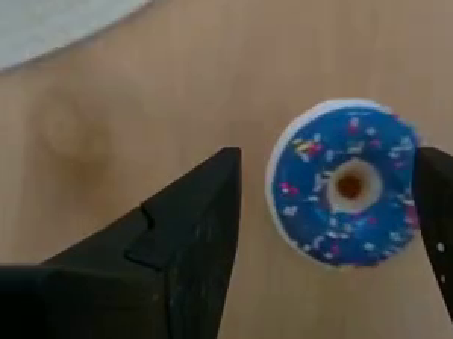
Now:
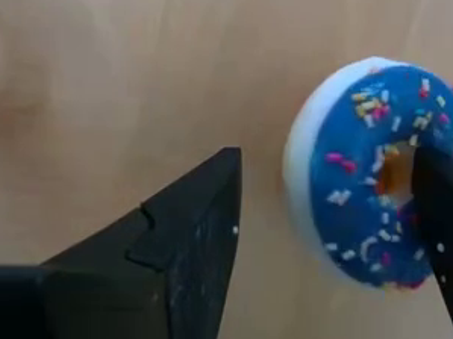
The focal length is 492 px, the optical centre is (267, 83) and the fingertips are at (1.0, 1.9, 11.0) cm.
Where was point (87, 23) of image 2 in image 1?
[133, 94]
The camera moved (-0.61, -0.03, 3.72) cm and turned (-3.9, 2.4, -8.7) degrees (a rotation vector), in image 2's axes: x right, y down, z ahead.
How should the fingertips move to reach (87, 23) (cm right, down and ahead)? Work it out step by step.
Match in image 1: (133, 94)
Lens distortion: small
Without the rotation = (133, 94) rotated by (3.9, -2.4, 8.7) degrees = (113, 38)
Disparity in x = 113 - 87 = 26 px
Pixels from centre = 113 - 267 = -154 px
Depth = (focal length × move right - pixels from centre × move ahead) / disparity = (492 × (-0.61) - (-154) × 3.72) / 26 = (-300.12 - (-572.88)) / 26 = 272.76 / 26 = 10.5 cm
Right of the camera = (x - centre x) × depth / focal length = (87 - 267) × 10.5 / 492 = -3.8 cm
Down from the camera = (y - centre y) × depth / focal length = (23 - 83) × 10.5 / 492 = -1.3 cm
From the fingertips = (right, down, depth) - fingertips = (-3.8, -1.3, 10.5) - (1.0, 1.9, 11.0) = (-4.8, -3.2, -0.5) cm
Would closing now pinch that exact spot? no
